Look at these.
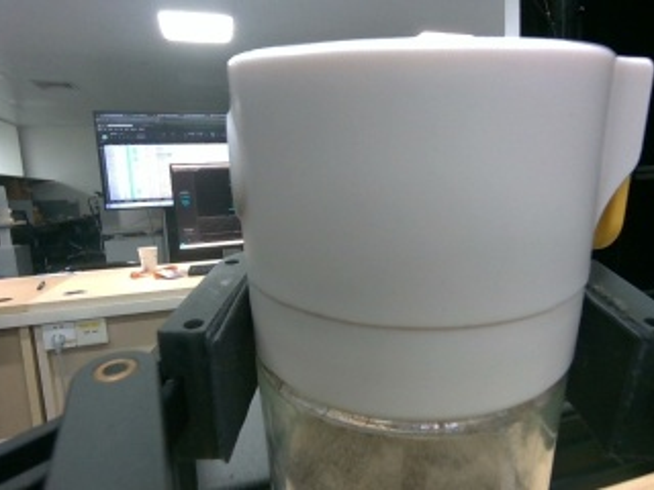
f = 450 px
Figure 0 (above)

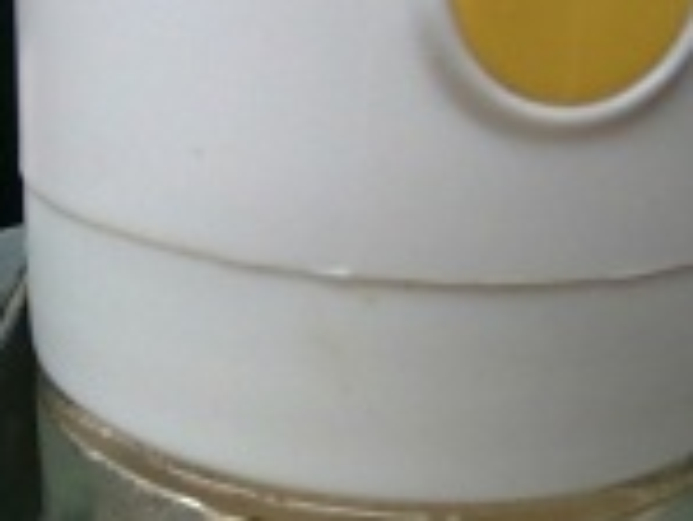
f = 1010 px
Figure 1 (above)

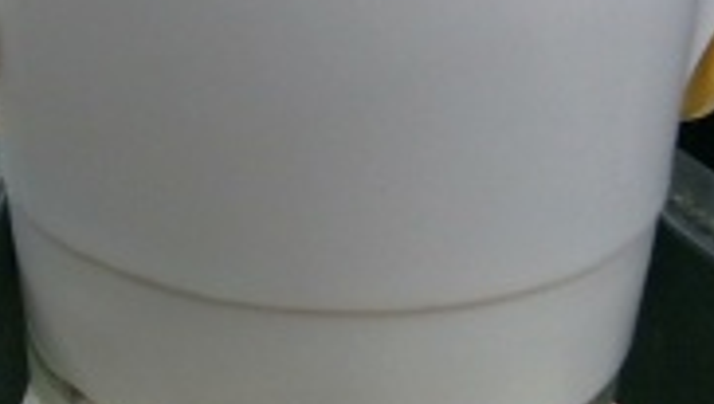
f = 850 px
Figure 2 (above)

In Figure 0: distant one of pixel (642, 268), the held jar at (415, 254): pixel (642, 268)
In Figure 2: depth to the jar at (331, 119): 5.5 centimeters
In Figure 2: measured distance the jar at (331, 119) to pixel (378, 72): 0.4 centimeters
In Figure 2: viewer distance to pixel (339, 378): 6.4 centimeters
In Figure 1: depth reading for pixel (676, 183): 6.1 centimeters
